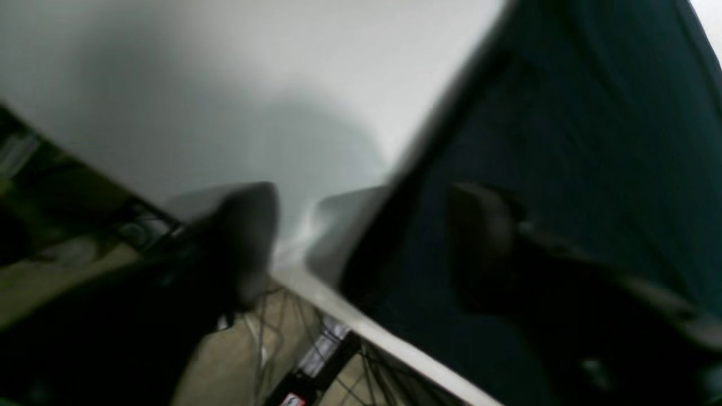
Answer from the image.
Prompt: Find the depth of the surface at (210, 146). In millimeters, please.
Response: 113

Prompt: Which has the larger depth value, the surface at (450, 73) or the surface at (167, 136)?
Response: surface at (450, 73)

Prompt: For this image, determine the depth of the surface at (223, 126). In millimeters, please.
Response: 114

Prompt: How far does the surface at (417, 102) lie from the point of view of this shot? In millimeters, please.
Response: 140

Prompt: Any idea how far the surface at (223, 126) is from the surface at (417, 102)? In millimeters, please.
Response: 83

